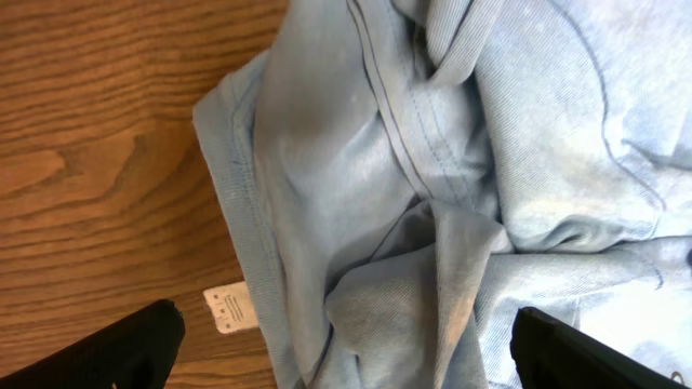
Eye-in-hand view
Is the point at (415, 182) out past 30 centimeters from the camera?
No.

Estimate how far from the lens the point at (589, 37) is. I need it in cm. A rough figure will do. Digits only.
12

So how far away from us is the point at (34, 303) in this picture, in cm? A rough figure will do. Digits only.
18

